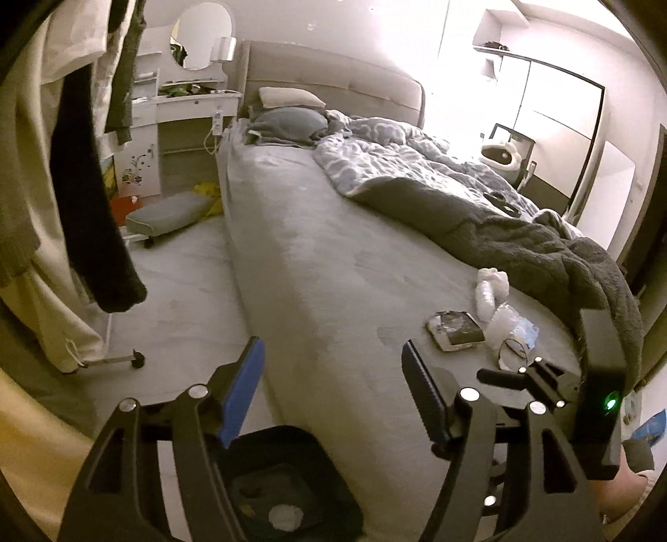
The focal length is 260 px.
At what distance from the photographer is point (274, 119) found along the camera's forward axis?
100.7cm

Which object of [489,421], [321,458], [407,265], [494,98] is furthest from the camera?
[494,98]

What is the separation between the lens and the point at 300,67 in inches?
48.11

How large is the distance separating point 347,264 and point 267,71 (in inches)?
58.99

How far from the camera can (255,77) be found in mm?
1142

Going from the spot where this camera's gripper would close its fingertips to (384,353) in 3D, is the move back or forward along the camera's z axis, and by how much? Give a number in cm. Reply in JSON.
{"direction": "forward", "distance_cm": 15.0}

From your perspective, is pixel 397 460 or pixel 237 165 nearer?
pixel 397 460

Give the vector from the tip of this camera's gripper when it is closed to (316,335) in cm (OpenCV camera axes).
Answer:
(-1.9, 4.1, 19.5)

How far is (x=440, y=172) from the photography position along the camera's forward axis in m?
1.149

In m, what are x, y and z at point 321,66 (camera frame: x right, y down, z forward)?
(-0.062, -1.383, 1.272)

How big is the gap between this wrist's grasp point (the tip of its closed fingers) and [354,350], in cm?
16.8

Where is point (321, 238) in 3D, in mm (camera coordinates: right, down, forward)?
(-17, -68, 451)

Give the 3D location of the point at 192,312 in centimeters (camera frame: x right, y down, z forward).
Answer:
(-46.5, 12.0, 76.9)

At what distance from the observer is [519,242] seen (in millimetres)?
493

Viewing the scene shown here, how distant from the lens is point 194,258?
3.204 ft

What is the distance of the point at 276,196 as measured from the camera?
1.895ft

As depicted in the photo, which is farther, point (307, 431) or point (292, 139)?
point (292, 139)

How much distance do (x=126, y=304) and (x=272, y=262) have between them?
13.01 inches

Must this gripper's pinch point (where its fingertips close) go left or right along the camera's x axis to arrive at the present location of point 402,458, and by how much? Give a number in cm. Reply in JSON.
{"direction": "right", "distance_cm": 7.0}

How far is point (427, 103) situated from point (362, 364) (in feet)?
7.867

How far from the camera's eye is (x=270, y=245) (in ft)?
1.624

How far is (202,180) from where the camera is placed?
141.2 cm

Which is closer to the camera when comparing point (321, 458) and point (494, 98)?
point (321, 458)

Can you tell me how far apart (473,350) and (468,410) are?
0.892ft

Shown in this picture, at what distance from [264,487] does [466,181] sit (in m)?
1.411

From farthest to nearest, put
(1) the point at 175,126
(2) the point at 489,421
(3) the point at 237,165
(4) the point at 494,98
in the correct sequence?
(4) the point at 494,98 → (1) the point at 175,126 → (3) the point at 237,165 → (2) the point at 489,421

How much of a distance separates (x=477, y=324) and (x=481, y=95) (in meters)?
2.638
